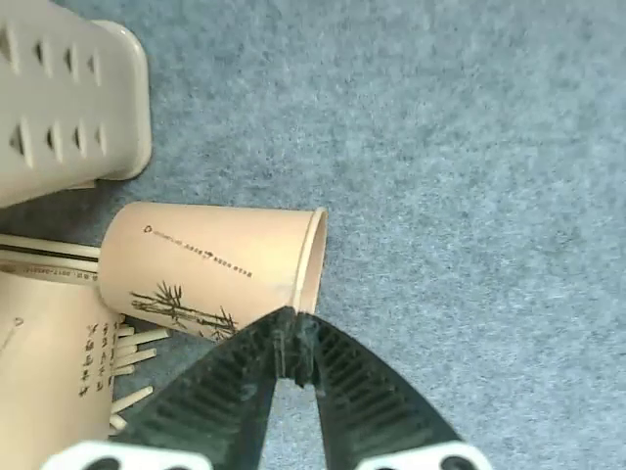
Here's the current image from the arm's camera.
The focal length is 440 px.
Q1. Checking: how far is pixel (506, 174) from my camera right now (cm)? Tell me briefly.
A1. I'd estimate 22.7cm.

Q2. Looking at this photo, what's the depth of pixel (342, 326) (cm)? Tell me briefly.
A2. 24.9cm from the camera.

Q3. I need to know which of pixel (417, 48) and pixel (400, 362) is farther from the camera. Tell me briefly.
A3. Pixel (400, 362) is farther.

